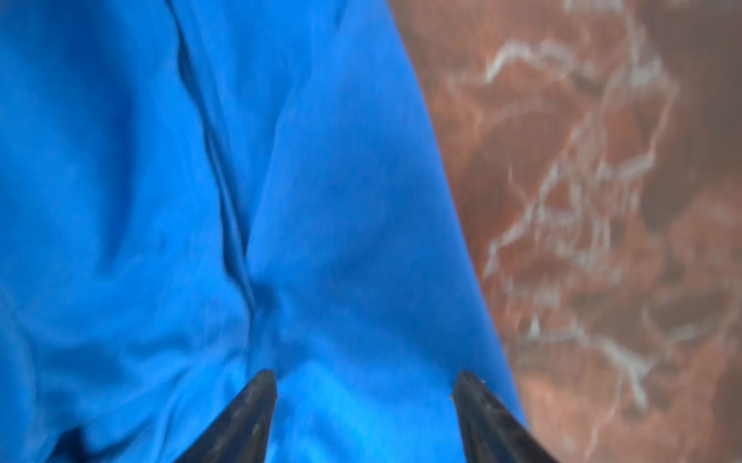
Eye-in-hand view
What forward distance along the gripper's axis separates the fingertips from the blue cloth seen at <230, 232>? 31 mm
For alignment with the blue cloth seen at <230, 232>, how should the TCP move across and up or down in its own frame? left: 50 mm, up: 41 mm
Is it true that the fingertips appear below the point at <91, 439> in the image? no
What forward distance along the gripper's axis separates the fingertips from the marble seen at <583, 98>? 37 mm
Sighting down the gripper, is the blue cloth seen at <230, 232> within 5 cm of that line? no
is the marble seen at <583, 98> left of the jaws no
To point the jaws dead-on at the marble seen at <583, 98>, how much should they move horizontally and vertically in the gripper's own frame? right: 78 mm, up: 86 mm
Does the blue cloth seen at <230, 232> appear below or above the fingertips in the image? above
